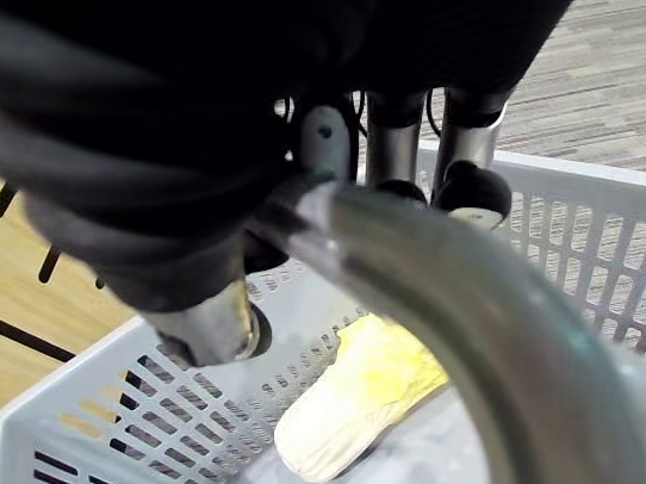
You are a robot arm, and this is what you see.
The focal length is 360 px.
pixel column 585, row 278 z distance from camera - 22.9 centimetres
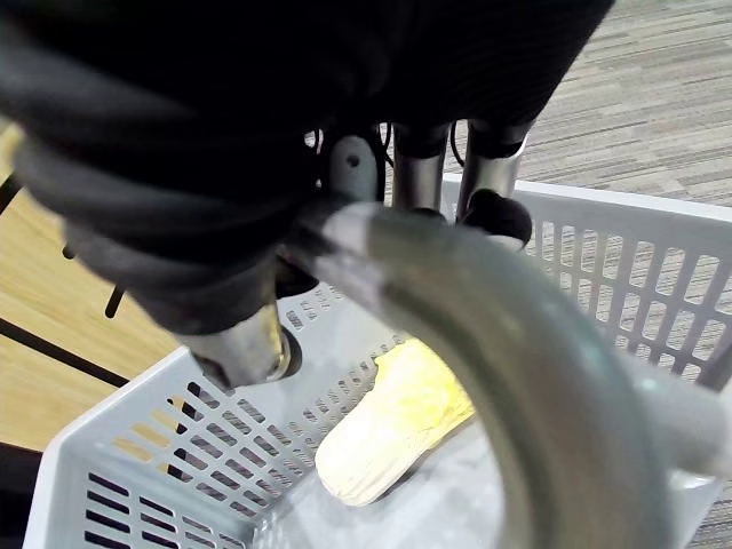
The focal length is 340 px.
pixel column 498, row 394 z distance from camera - 6.8 centimetres
